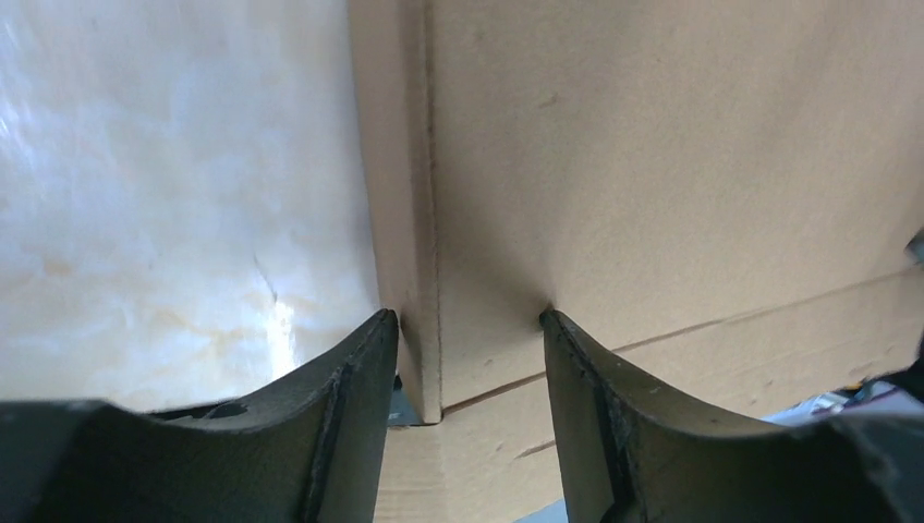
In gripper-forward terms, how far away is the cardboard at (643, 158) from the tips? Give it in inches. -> 1.1
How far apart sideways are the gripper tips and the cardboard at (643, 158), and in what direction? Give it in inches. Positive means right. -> 1.9
